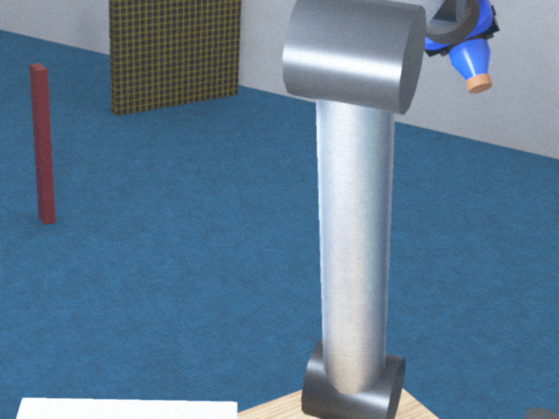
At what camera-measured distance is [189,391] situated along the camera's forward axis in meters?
2.224

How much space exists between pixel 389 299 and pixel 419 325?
0.130 meters

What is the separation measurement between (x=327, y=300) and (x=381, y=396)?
5.15 inches

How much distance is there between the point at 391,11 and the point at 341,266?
24.1 cm

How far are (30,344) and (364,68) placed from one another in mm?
1818

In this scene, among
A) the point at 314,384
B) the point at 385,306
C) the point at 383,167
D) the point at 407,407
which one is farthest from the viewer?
the point at 407,407

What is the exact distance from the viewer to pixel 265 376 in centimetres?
228.7

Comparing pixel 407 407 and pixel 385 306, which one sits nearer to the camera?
pixel 385 306

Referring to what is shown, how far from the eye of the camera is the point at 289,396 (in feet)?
3.862

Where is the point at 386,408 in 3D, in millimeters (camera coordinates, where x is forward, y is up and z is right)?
(963, -190, 102)

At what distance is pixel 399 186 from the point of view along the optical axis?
323.0 centimetres

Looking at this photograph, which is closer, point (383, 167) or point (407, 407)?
point (383, 167)

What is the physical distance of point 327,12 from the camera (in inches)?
27.93

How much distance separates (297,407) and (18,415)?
1.473 feet

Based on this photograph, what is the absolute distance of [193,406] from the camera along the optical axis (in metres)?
0.798

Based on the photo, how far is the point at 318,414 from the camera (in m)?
0.996

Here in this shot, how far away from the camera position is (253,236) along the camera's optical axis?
2879 mm

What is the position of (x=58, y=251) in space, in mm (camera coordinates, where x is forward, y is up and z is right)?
(2739, -115, -600)

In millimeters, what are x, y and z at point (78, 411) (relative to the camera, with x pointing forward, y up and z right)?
(785, -158, -157)

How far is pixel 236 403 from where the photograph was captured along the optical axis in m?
0.804

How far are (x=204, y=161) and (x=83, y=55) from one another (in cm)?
116.3

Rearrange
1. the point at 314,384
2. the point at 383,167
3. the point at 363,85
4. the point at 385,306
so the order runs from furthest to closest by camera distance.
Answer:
the point at 314,384
the point at 385,306
the point at 383,167
the point at 363,85

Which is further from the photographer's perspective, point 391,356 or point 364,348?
point 391,356
